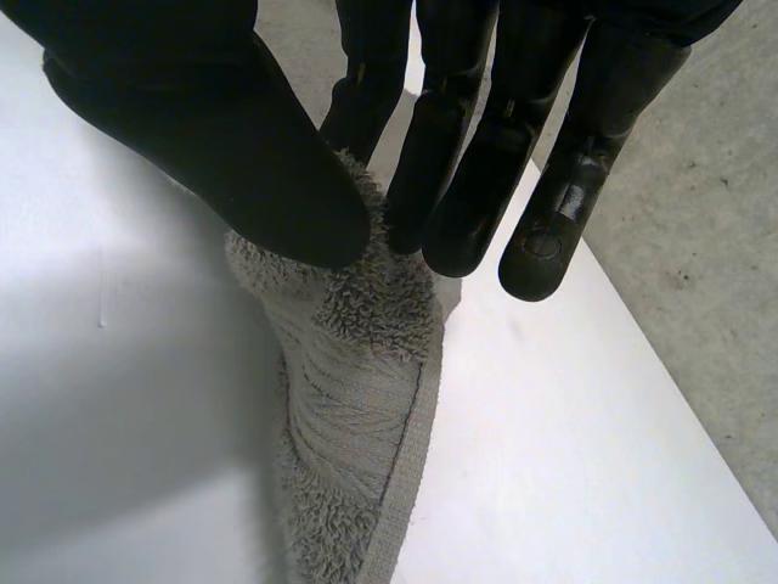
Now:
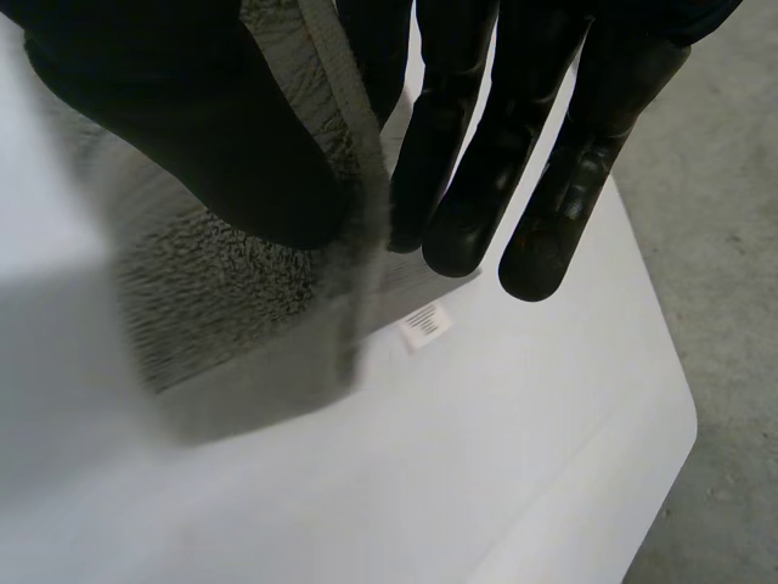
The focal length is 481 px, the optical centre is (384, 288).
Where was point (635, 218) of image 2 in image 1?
[694, 401]
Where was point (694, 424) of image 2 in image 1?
out of view
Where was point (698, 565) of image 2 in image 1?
out of view
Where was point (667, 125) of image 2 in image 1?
[709, 302]
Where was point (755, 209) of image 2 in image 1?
out of view
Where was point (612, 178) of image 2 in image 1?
[658, 358]
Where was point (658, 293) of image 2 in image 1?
[746, 488]
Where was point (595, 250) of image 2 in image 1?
[674, 450]
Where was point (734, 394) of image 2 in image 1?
out of view
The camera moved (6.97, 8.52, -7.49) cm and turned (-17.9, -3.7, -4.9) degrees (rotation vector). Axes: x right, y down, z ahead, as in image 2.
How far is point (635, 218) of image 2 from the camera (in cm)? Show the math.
Same point in image 1: (694, 401)
Lens distortion: small
Corrected for the turn = (694, 401) rotated by (17.9, 3.7, 4.9) degrees = (724, 278)
Shift in x = 724 - 635 = 89 px
Pixels from centre = 724 - 384 = 340 px
Depth = (focal length * move right - pixels from centre * move ahead) / shift = (481 * 6.97 - 340 * (-7.49)) / 89 = (3352.57 - (-2546.6)) / 89 = 5899.17 / 89 = 66.3 cm
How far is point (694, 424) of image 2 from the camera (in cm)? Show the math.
Same point in image 1: out of view, so can't triangulate
Estimated depth ~ 64.1 cm
